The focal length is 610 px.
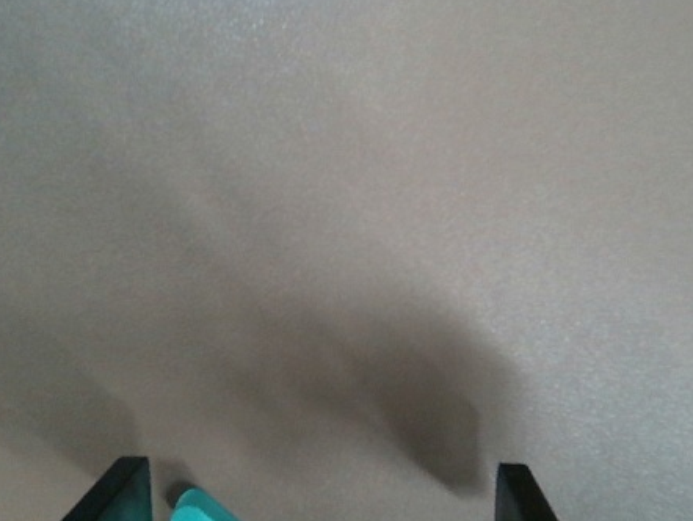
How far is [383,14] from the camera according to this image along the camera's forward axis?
0.473ft

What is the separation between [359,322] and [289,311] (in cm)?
1.8

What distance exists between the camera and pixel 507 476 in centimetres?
14.0

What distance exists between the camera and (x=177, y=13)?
0.476 ft

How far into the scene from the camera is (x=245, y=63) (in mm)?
146

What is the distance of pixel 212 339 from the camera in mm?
154

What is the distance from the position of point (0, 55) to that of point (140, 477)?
0.349ft

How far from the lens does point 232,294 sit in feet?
0.50

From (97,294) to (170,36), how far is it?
65mm

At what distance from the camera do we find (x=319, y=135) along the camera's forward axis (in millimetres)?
148

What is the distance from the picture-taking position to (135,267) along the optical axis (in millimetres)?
152

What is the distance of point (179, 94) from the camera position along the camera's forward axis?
147 millimetres

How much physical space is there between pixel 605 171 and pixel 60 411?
150 mm

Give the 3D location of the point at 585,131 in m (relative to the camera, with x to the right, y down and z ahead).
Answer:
(0.058, -0.032, 0.147)

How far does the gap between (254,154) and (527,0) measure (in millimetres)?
75

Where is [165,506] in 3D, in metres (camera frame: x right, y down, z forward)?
(-0.047, 0.064, 0.159)

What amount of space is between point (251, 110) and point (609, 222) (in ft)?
0.30

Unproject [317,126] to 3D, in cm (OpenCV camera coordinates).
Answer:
(-0.7, -3.2, 14.7)
